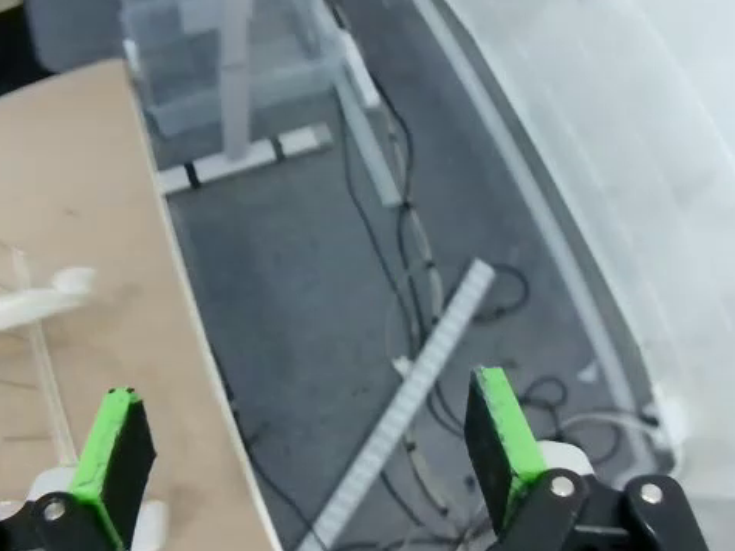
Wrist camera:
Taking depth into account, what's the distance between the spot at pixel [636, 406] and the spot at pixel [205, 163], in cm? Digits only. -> 133.1
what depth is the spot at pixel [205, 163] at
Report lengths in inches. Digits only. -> 54.7
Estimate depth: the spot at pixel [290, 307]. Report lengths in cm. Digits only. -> 134.1
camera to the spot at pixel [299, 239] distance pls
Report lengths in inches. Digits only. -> 54.7
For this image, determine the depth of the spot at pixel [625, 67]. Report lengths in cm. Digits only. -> 109.0
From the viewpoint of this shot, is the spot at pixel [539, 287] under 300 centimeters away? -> yes
